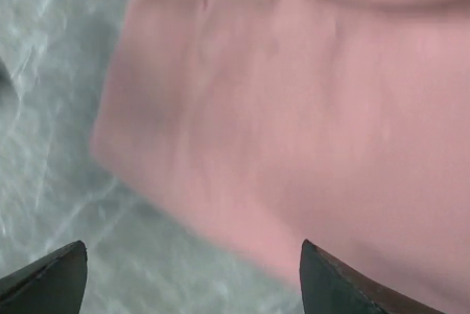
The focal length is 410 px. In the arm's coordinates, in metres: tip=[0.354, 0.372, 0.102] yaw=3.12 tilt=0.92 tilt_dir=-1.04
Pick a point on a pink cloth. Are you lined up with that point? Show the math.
Pink cloth: pixel (335, 98)
Going straight down, the gripper lands at: (272, 224)
Gap right in the image: about 0.027 m
Gap up in the image: about 0.060 m
Image right, in the arm's axes = (cos(yaw), sin(yaw)) = (cos(3.12), sin(3.12)) = (-1.000, 0.022)
Image up, in the arm's axes = (-sin(yaw), cos(yaw)) = (-0.022, -1.000)
Move = gap right * image right + gap up * image up = 0.027 * (-1.000, 0.022) + 0.060 * (-0.022, -1.000) = (-0.028, -0.059) m
New position = tip + move = (0.354, 0.372) + (-0.028, -0.059) = (0.326, 0.313) m
Distance to move = sqrt((-0.028)^2 + (-0.059)^2) = 0.065 m
Lined up (within 0.02 m)? 0.065 >= 0.02, so no
